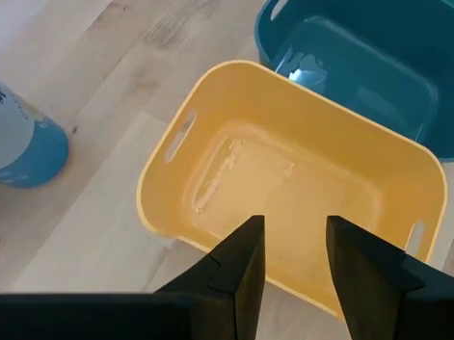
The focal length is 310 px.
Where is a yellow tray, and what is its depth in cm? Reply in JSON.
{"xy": [267, 152], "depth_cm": 30.5}
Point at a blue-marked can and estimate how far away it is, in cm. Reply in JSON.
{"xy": [13, 140], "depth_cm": 20.7}
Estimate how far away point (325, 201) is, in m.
0.301
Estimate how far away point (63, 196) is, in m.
0.272
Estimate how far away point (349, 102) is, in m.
0.326
